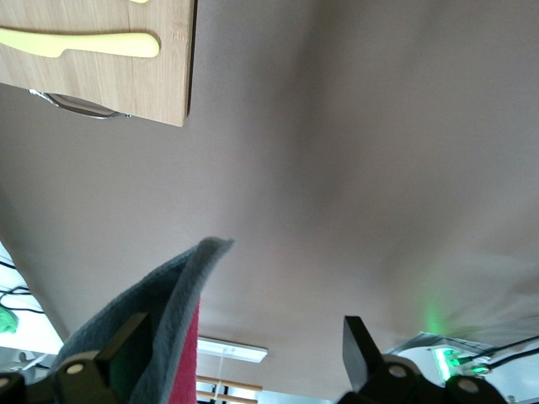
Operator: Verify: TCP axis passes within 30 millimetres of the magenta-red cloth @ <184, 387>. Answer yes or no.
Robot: No.
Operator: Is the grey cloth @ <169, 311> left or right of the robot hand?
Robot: Left.
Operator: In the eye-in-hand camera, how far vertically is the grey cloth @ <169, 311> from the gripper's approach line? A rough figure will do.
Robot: Up by 6 millimetres.
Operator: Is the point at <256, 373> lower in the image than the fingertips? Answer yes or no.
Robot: Yes.
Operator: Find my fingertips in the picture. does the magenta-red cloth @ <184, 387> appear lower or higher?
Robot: Lower.
